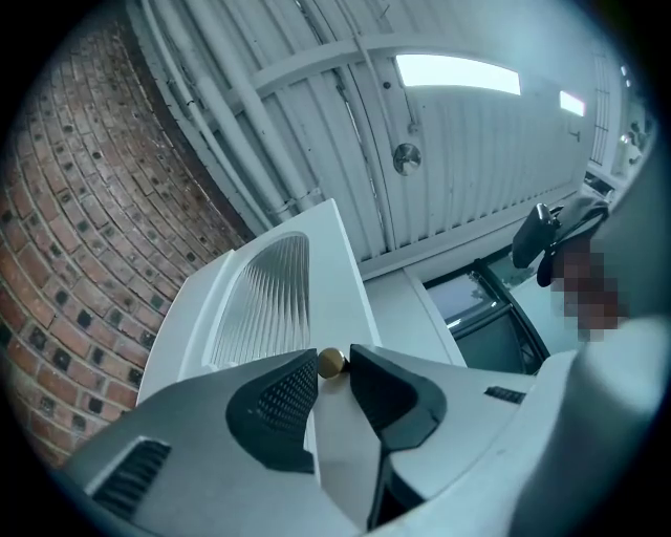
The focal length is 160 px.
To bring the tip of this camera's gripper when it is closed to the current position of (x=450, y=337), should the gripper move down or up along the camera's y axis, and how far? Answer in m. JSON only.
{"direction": "down", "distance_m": 0.525}

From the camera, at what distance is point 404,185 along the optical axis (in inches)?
50.50

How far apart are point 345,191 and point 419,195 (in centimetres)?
74.4

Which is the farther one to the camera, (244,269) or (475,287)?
(475,287)

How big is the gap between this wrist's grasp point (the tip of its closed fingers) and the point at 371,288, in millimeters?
1649

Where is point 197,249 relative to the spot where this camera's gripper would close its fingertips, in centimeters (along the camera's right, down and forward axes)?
(-61.0, -13.5, 44.8)

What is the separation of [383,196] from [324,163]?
0.599 metres

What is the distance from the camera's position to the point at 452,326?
1.368 metres

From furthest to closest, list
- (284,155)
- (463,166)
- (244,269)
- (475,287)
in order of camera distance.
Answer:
(475,287)
(463,166)
(284,155)
(244,269)

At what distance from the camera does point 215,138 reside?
1.903ft

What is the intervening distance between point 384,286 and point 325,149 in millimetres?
1409

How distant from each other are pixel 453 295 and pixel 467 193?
1180mm

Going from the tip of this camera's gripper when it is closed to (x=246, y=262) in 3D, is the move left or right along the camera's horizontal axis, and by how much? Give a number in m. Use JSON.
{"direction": "left", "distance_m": 0.193}

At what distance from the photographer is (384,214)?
58.07 inches

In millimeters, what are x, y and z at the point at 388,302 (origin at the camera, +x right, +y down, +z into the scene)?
(526, 351, 1521)

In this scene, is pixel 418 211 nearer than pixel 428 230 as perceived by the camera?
Yes

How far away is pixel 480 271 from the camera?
158.1cm

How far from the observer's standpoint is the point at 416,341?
1176 millimetres

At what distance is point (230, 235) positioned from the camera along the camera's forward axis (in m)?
0.789

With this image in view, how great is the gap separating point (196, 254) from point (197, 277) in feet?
0.889

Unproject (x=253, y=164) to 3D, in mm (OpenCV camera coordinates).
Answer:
(-449, -563, 711)

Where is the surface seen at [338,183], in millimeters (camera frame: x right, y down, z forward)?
(18, -709, 1229)

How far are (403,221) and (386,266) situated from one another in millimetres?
518

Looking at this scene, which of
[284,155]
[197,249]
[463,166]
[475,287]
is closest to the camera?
[197,249]

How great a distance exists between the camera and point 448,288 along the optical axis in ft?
5.545

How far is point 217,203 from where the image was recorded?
74.3 centimetres

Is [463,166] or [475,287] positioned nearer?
[463,166]
